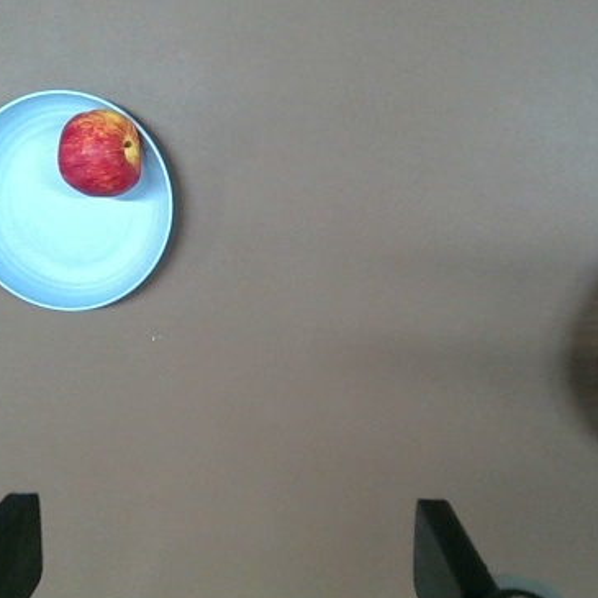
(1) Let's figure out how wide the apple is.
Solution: 66 mm or so.
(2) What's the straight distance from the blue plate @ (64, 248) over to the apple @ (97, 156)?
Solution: Just about 124 mm.
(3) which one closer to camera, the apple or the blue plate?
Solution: I'd say the apple.
